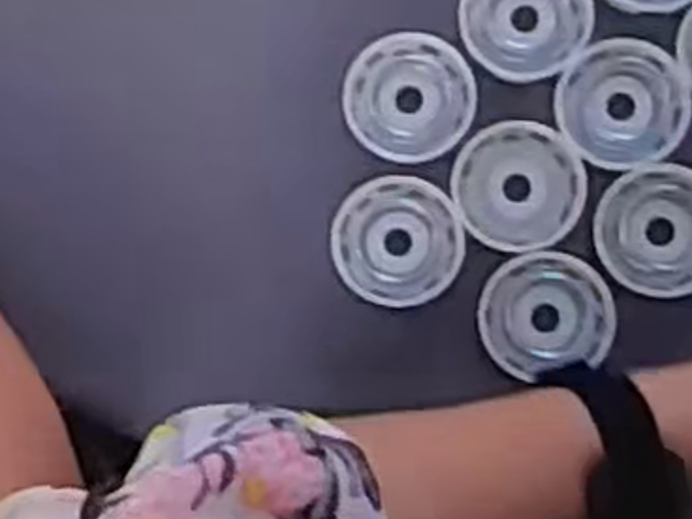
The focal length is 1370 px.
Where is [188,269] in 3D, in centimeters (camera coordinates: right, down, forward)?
(-7.8, 0.5, 67.1)

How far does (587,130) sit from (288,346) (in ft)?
0.570

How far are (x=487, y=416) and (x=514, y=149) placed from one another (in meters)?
0.232

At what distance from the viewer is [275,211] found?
2.194 ft

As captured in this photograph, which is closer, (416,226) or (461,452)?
(461,452)

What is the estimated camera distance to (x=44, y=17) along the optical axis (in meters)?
0.684

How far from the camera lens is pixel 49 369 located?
66.9 cm

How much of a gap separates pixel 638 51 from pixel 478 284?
131mm

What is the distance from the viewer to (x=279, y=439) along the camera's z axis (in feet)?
1.344

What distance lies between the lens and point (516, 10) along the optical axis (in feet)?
2.139

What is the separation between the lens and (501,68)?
25.69 inches

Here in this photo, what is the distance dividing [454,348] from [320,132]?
4.87 inches

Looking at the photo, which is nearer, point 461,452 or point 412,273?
point 461,452

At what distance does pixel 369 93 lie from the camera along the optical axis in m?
0.658

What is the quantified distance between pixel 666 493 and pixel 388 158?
24.5 cm

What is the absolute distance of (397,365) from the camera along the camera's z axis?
65.5 centimetres

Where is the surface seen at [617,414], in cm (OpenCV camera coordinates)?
(9.0, 5.2, 46.4)

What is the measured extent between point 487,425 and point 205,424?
0.299 feet

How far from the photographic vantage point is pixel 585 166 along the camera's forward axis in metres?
0.646

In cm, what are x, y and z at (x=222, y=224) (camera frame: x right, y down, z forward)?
(-6.1, -1.7, 67.2)
